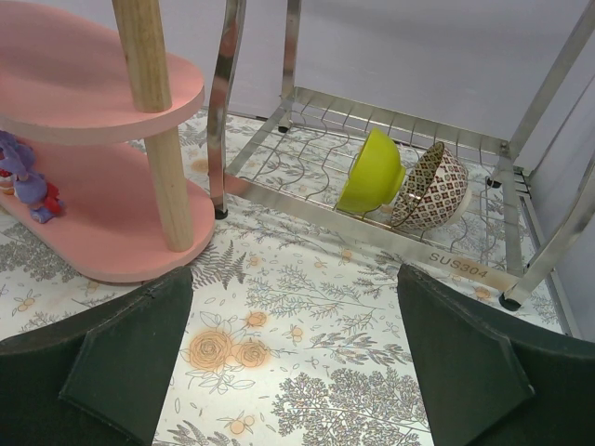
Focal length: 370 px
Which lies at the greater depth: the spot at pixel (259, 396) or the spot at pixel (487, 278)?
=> the spot at pixel (487, 278)
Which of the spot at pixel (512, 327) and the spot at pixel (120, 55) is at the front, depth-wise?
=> the spot at pixel (512, 327)
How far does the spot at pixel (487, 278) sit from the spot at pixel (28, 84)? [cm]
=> 48.8 centimeters
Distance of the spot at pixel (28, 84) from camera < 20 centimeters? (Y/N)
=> N
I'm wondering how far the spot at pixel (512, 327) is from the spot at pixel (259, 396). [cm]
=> 28.9 centimeters
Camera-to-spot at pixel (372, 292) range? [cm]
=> 42.5 centimeters
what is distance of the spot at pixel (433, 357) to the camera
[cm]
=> 10.8 centimeters
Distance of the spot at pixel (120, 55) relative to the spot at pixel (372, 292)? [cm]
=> 37.0 centimeters
